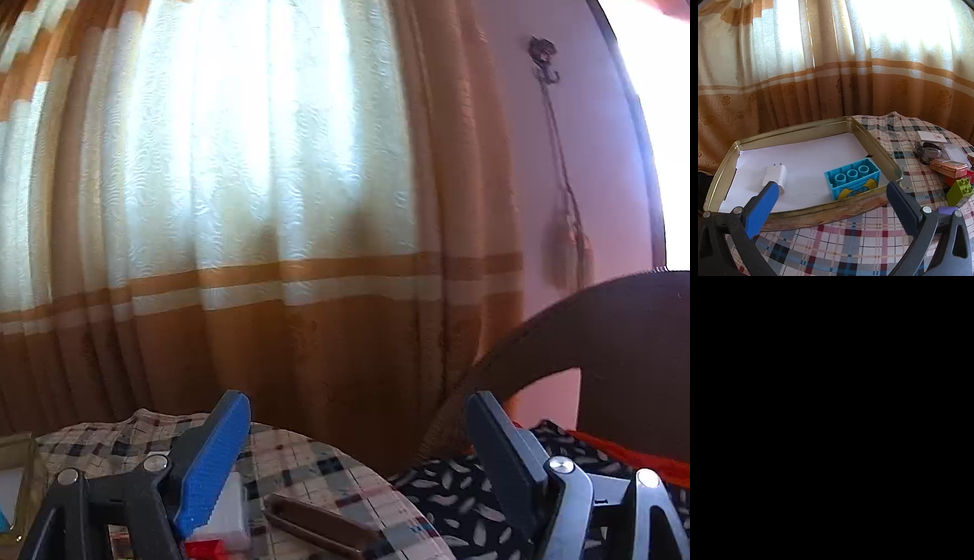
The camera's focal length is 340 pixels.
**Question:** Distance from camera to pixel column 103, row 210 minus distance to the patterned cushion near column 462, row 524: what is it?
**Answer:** 11.4 inches

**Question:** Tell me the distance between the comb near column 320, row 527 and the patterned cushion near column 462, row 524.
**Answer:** 6.2 inches

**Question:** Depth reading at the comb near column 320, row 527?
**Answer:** 7.4 inches

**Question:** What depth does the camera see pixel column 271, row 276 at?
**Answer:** 22.8 inches

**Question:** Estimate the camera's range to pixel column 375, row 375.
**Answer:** 21.7 inches

